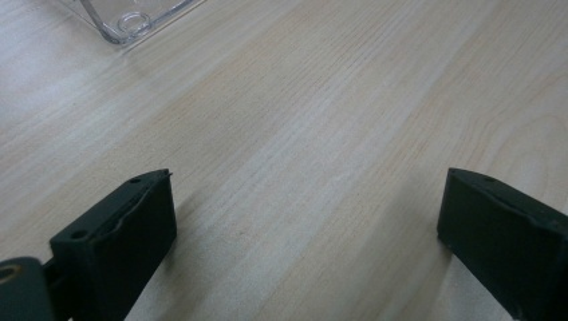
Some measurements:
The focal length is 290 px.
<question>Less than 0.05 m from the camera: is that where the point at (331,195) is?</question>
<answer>No</answer>
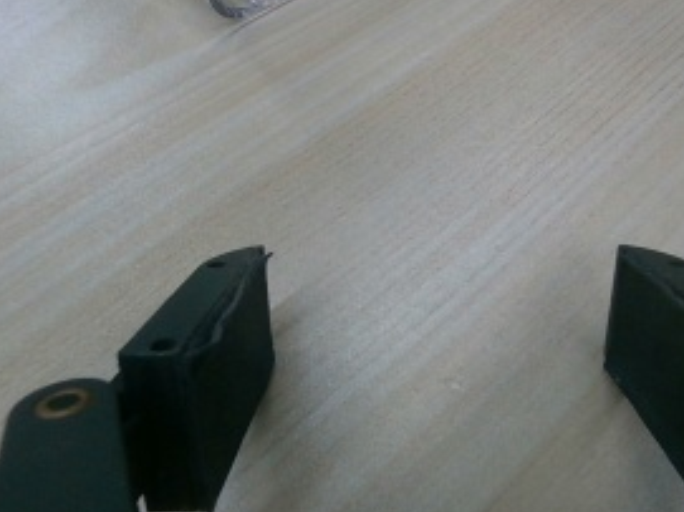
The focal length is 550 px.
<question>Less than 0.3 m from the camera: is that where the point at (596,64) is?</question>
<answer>Yes</answer>
